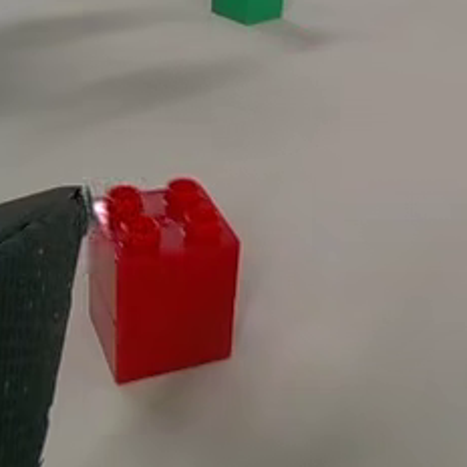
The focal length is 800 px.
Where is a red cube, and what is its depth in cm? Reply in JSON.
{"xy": [166, 276], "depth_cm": 19.1}
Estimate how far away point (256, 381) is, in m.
0.206
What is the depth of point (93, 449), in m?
0.180
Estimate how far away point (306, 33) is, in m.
0.470
